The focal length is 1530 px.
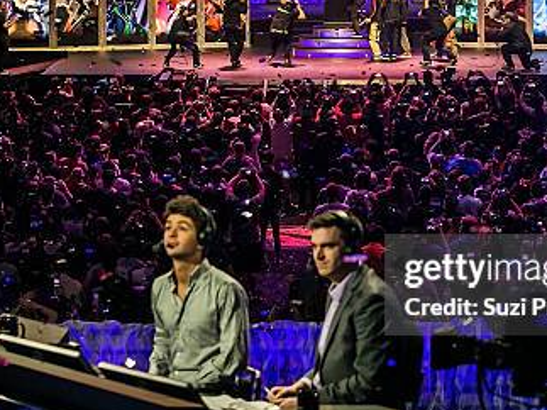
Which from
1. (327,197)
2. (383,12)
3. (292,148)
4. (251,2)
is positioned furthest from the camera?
(251,2)

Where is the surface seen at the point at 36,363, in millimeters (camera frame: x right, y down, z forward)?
(-962, 642, 6227)

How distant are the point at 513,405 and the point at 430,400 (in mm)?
502

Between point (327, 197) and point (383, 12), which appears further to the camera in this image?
point (383, 12)

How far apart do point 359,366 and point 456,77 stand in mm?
15451

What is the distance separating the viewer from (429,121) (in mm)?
16761

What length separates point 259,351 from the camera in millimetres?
9134

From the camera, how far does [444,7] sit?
974 inches

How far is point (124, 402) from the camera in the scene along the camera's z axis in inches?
225

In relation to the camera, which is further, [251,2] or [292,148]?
[251,2]

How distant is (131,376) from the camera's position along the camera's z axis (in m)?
5.87

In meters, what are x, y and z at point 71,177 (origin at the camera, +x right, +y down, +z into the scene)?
(-1.85, -0.26, 14.01)

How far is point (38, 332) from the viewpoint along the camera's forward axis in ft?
23.3

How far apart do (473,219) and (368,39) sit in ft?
47.4

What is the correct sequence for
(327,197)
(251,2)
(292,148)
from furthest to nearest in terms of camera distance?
(251,2) > (292,148) > (327,197)

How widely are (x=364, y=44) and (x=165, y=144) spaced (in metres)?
10.3

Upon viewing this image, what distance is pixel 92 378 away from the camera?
5975mm

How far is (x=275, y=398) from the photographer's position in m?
6.22

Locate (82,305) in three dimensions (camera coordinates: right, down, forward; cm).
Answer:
(-132, 69, 1055)

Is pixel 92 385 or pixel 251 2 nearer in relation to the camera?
pixel 92 385

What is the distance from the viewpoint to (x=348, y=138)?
1632cm

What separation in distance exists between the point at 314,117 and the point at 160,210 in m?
5.15

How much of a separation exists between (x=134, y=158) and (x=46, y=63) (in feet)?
33.9
